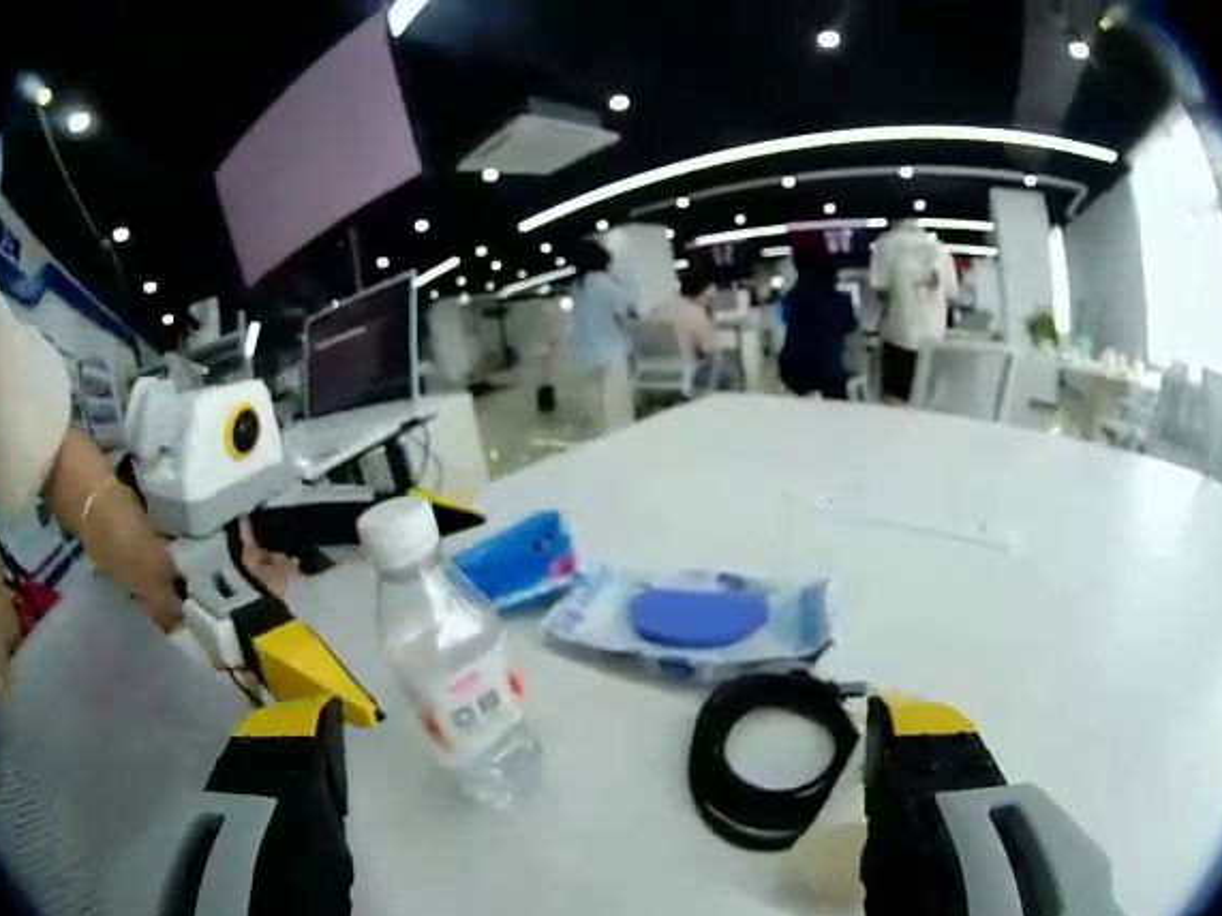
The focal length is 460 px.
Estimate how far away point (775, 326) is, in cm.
449.8
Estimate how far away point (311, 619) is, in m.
0.41
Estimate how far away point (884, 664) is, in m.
0.26
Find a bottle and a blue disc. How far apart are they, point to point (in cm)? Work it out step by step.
Bottle: at (437, 630), depth ≈ 16.4 cm
Blue disc: at (685, 619), depth ≈ 32.9 cm
Gap across the image ≈ 13.2 cm
Depth gap = 32.9 - 16.4 = 16.5 cm
Total distance = √(gap across the image² + depth gap²) = √(13.2² + 16.5²) = 21.1 cm
